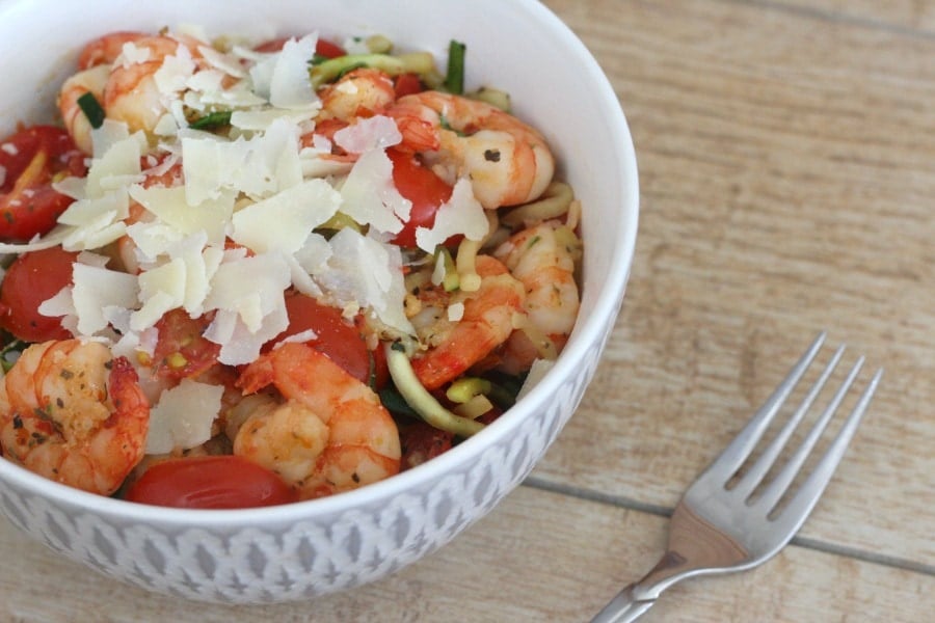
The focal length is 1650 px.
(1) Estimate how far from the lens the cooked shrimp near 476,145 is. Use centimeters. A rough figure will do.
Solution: 37 cm
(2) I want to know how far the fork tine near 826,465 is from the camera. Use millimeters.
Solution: 384 mm
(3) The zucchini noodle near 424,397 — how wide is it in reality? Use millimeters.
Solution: 5 mm
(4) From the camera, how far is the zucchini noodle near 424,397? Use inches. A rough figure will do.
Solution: 14 in
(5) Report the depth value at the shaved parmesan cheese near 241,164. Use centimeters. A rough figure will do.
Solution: 35 cm
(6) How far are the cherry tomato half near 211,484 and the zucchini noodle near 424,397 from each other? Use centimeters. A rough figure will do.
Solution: 5 cm
